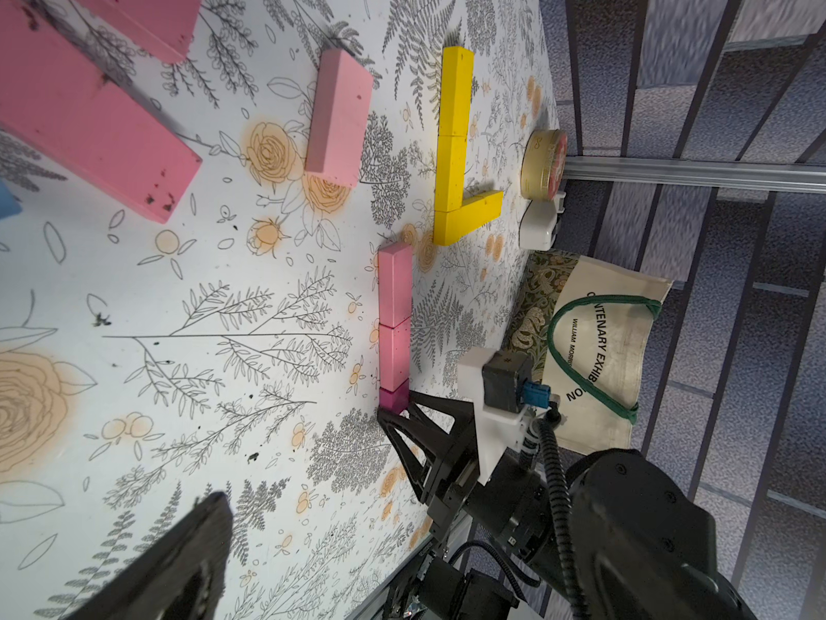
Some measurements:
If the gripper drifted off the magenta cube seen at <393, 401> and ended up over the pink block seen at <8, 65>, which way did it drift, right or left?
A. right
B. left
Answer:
B
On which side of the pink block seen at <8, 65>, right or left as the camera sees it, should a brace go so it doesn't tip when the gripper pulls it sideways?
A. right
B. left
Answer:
A
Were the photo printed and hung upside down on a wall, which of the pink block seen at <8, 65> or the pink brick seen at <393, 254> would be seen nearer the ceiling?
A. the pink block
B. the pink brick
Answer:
B
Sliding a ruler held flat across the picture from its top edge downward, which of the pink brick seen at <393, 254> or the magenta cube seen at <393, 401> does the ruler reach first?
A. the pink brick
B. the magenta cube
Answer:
A
